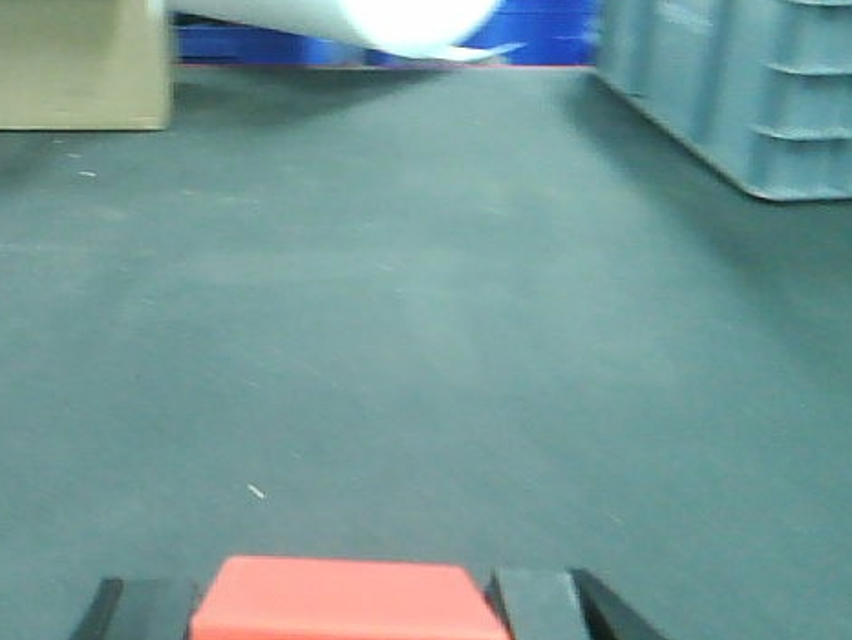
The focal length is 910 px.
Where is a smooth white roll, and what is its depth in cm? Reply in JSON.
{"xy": [408, 17], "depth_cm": 122.8}
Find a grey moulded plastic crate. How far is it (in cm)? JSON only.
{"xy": [785, 79], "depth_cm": 86.2}
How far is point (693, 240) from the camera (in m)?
0.843
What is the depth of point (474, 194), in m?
0.955
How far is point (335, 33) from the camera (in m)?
1.217
